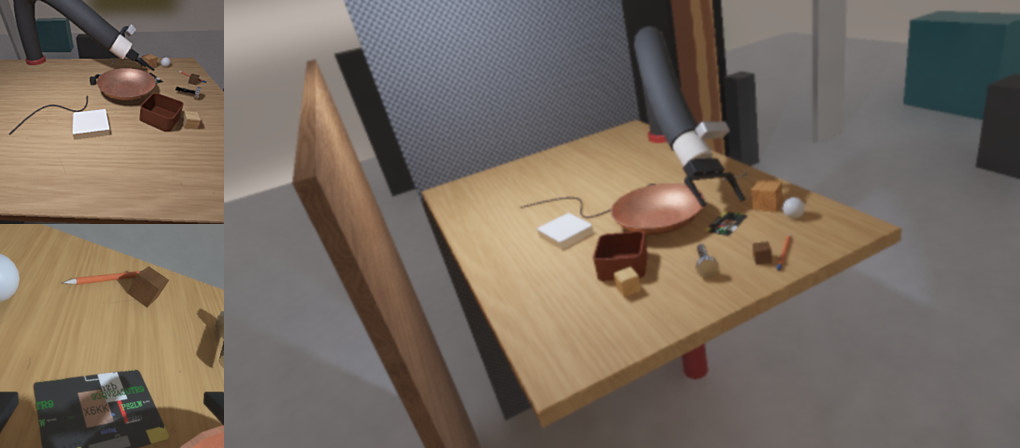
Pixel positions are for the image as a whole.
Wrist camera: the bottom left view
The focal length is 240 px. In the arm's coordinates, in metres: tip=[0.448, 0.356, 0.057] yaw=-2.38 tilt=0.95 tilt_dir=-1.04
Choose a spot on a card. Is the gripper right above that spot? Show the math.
Card: at (96, 415)
Where the gripper would land if lowered straight down: (89, 423)
Error right in the image ≈ 0.005 m
Error up in the image ≈ 0.005 m
Image right, in the arm's axes = (cos(yaw), sin(yaw)) = (cos(-2.38), sin(-2.38)) = (-0.724, -0.690)
Image up, in the arm's axes = (-sin(yaw), cos(yaw)) = (0.690, -0.724)
Move = error right × image right + error up × image up = 0.005 × (-0.724, -0.690) + 0.005 × (0.690, -0.724) = (0.000, -0.007) m
Target = tip + move = (0.448, 0.356) + (0.000, -0.007) = (0.448, 0.349) m
Distance to move = √(0.000² + (-0.007)²) = 0.007 m
Lined up (within 0.02 m)? 0.007 < 0.02, so yes
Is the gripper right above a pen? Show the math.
Pen: at (102, 278)
Where the gripper would land if lowered straight down: (89, 423)
Error right in the image ≈ 0.011 m
Error up in the image ≈ 0.154 m
Image right, in the arm's axes = (cos(yaw), sin(yaw)) = (cos(-2.38), sin(-2.38)) = (-0.724, -0.690)
Image up, in the arm's axes = (-sin(yaw), cos(yaw)) = (0.690, -0.724)
Move = error right × image right + error up × image up = 0.011 × (-0.724, -0.690) + 0.154 × (0.690, -0.724) = (0.098, -0.119) m
Target = tip + move = (0.448, 0.356) + (0.098, -0.119) = (0.546, 0.237) m
Distance to move = √(0.098² + (-0.119)²) = 0.154 m
Lined up (within 0.02 m)? 0.154 ≥ 0.02, so no
